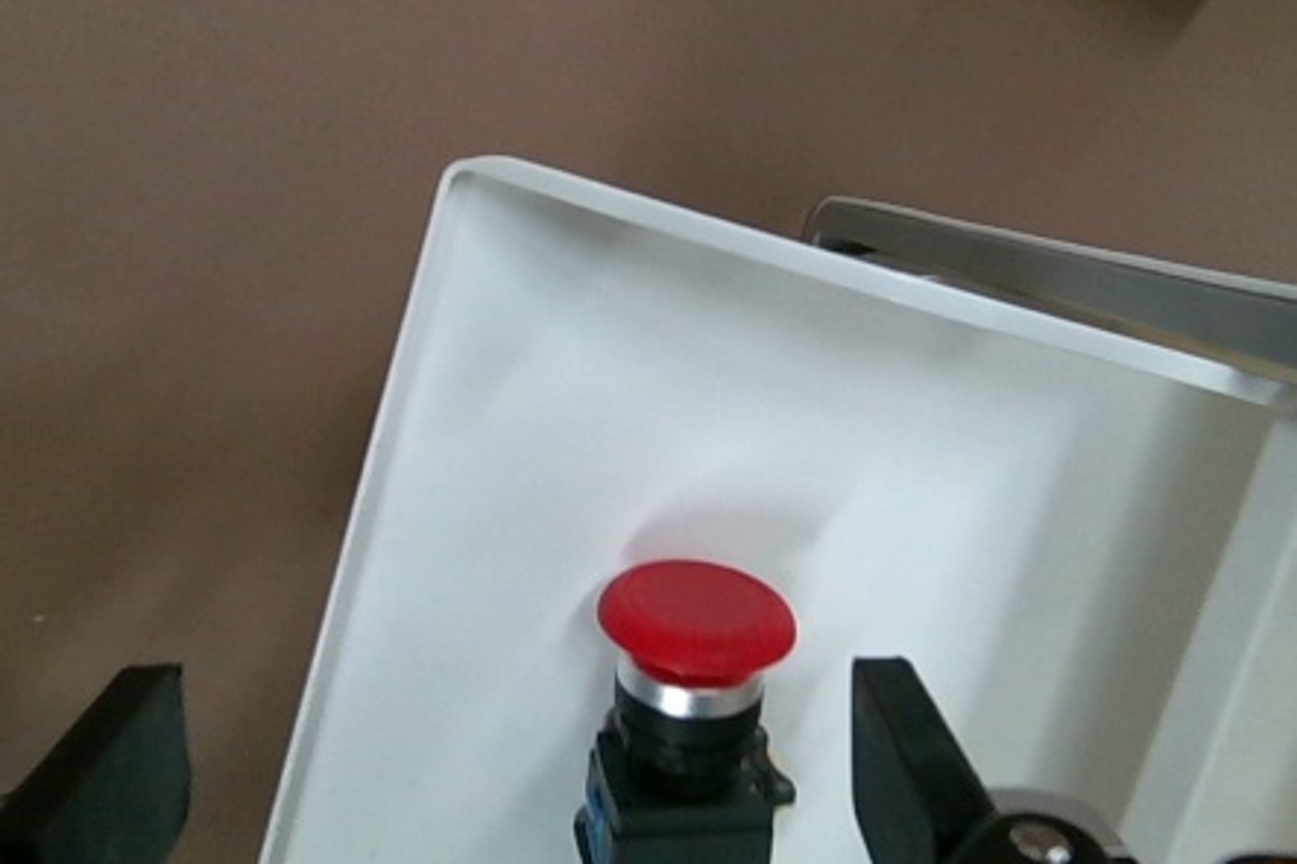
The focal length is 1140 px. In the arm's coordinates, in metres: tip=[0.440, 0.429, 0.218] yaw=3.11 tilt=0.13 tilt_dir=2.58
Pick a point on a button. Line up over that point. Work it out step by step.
Button: at (695, 739)
Going straight down, the gripper lands at: (497, 506)
Error right in the picture: about 0.035 m
Error up in the picture: about -0.038 m
Picture right, in the arm's axes = (cos(yaw), sin(yaw)) = (cos(3.11), sin(3.11)) = (-1.000, 0.032)
Picture up, in the arm's axes = (-sin(yaw), cos(yaw)) = (-0.032, -1.000)
Move = error right * picture right + error up * picture up = 0.035 * (-1.000, 0.032) + (-0.038) * (-0.032, -1.000) = (-0.034, 0.039) m
New position = tip + move = (0.440, 0.429) + (-0.034, 0.039) = (0.406, 0.468) m
Distance to move = sqrt((-0.034)^2 + 0.039^2) = 0.052 m
Lined up already (within 0.02 m)? 0.052 >= 0.02, so no
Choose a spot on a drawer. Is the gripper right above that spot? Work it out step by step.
Drawer: at (502, 443)
Going straight down, the gripper lands at: (497, 506)
Error right in the picture: about 0.002 m
Error up in the picture: about 0.013 m
Picture right, in the arm's axes = (cos(yaw), sin(yaw)) = (cos(3.11), sin(3.11)) = (-1.000, 0.032)
Picture up, in the arm's axes = (-sin(yaw), cos(yaw)) = (-0.032, -1.000)
Move = error right * picture right + error up * picture up = 0.002 * (-1.000, 0.032) + 0.013 * (-0.032, -1.000) = (-0.002, -0.013) m
New position = tip + move = (0.440, 0.429) + (-0.002, -0.013) = (0.438, 0.416) m
Distance to move = sqrt((-0.002)^2 + (-0.013)^2) = 0.013 m
Lined up (within 0.02 m)? 0.013 < 0.02, so yes
